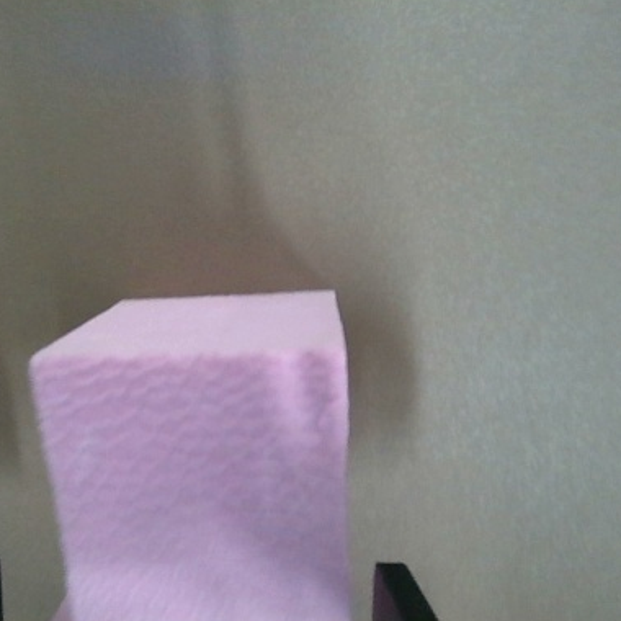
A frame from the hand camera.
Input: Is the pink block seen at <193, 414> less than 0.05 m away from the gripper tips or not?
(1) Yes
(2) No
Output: 2
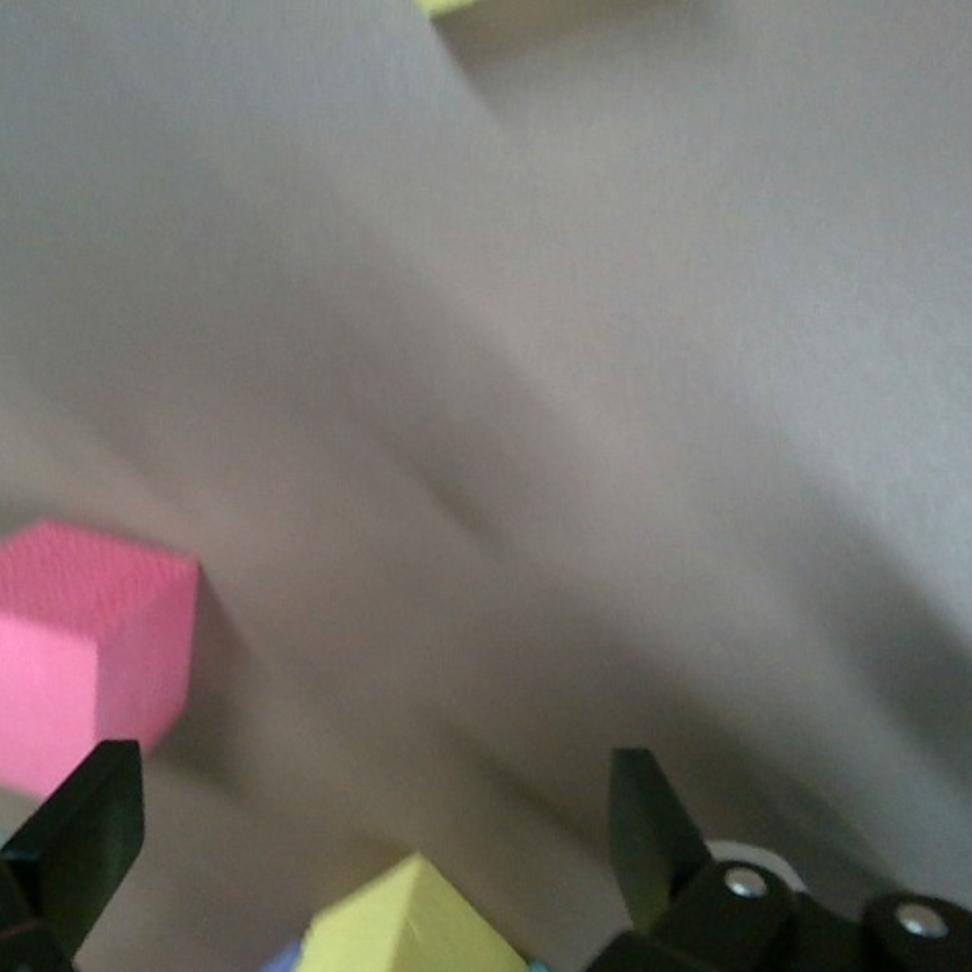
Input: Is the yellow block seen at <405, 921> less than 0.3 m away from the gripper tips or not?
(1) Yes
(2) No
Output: 1
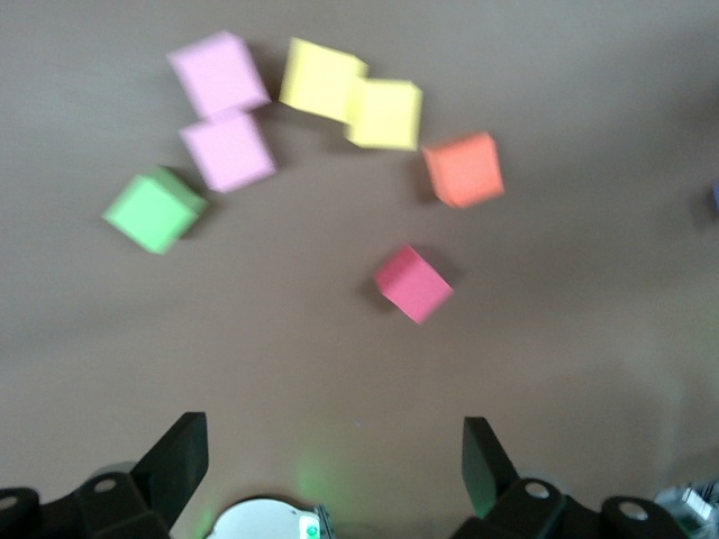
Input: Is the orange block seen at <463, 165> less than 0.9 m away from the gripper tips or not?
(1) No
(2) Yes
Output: 2
